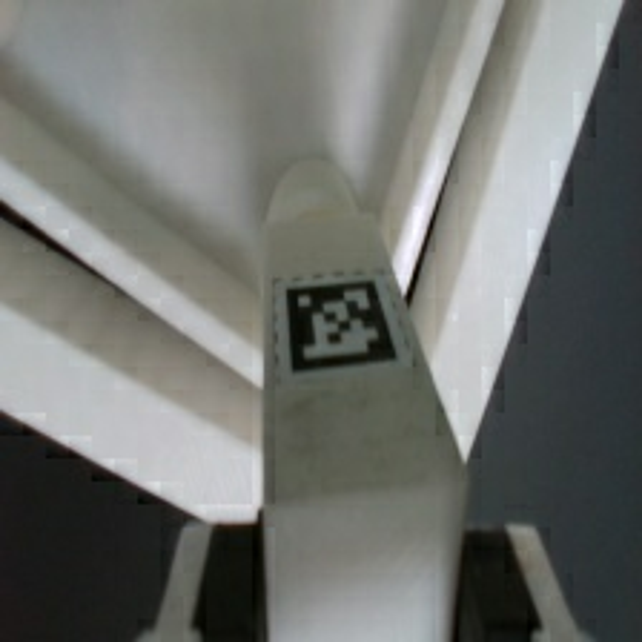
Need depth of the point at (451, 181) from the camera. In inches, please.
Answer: Around 5.5 in.
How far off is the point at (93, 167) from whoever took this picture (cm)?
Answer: Around 14.4 cm.
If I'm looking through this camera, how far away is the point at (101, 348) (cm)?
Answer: Around 13.9 cm.
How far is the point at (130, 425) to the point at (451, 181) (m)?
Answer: Around 0.108 m.
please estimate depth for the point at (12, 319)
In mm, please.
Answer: Around 132 mm.
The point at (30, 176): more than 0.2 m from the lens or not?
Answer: No.
